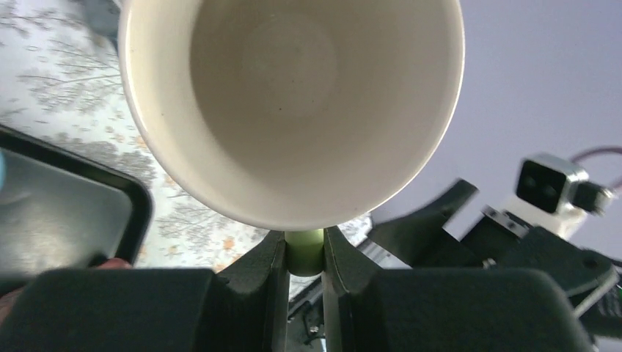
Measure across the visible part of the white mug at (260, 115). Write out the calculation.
Real size ≈ 8.0 cm
Endpoints: (133, 115), (451, 115)
Apparent size = 451 - 133 = 318 px
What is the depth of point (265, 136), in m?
0.114
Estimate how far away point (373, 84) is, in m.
0.109
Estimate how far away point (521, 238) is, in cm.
26.1
